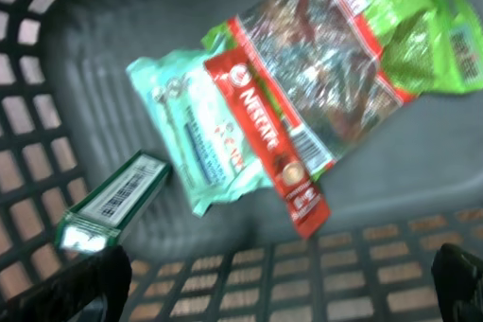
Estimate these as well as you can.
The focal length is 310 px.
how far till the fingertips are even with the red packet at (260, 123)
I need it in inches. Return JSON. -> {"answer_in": 5.5}
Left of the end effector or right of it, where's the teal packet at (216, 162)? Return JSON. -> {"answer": "left"}
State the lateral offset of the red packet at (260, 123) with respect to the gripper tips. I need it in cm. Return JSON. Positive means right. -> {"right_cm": -1.6}
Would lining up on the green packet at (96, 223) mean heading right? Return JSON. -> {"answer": false}
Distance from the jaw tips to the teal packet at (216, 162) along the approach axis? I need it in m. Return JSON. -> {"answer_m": 0.133}
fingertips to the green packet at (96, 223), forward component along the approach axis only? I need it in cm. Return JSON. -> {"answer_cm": 7.1}
